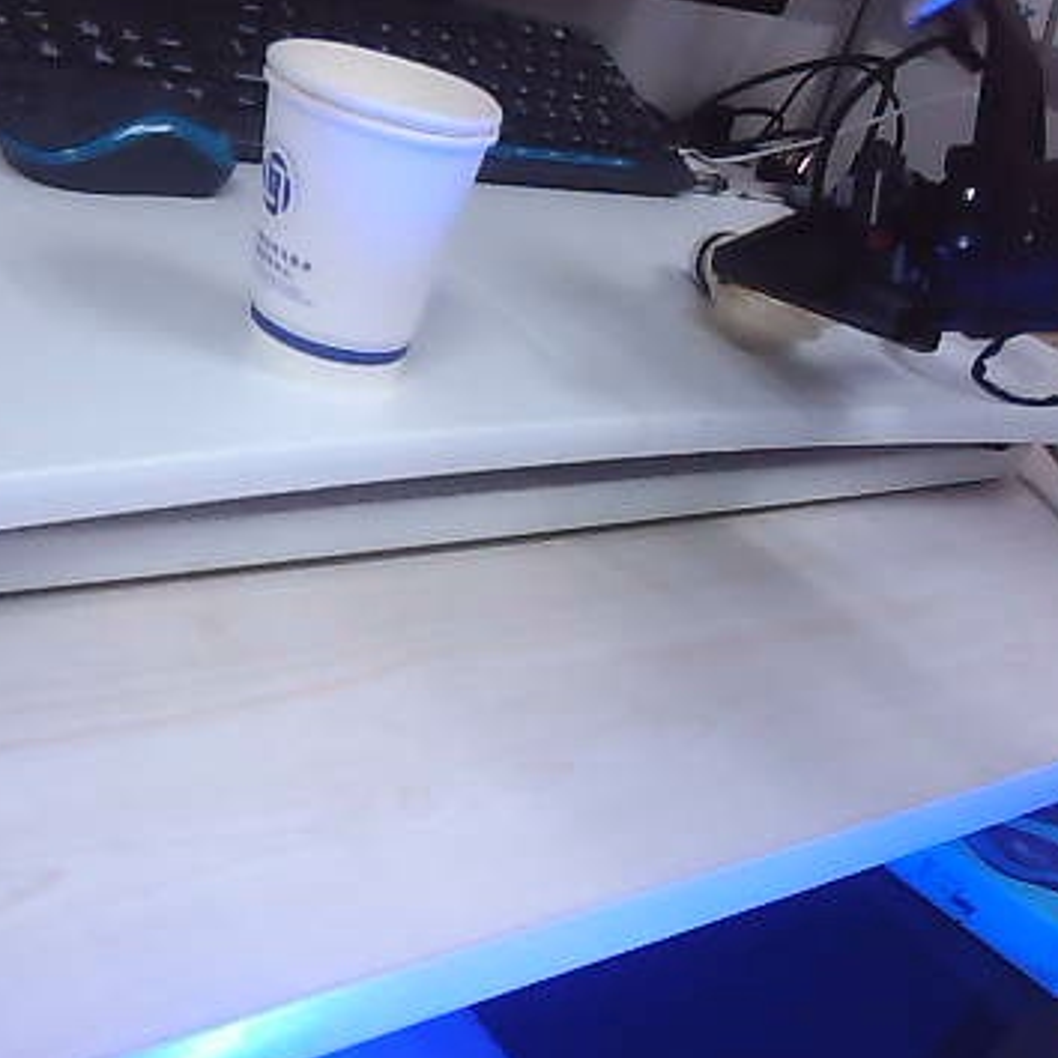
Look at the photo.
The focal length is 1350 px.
width across the white paper cup: 0.059 meters
estimated depth of the white paper cup: 0.390 meters
distance between the white paper cup at (378, 138) and the dark mouse at (106, 135): 0.188 meters
